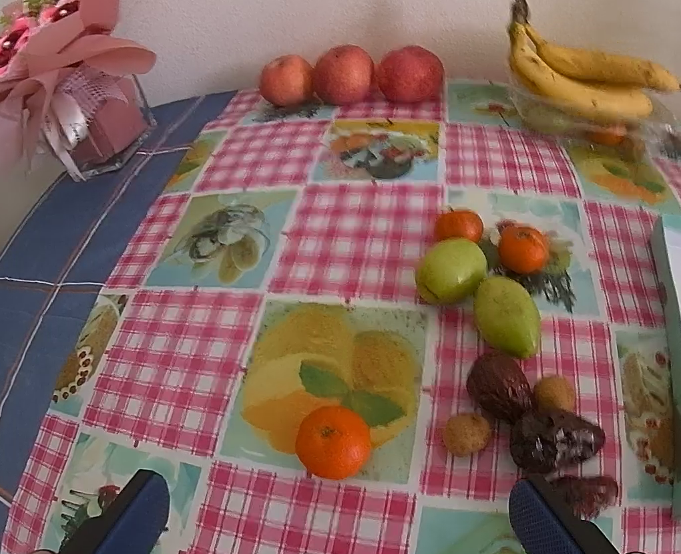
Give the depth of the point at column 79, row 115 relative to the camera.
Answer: 37.5 cm
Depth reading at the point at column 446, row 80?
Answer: 49.7 cm
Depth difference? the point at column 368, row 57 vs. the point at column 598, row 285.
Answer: 18.8 cm
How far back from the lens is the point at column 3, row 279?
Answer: 40.0 cm
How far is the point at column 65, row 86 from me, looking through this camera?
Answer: 35.9 cm
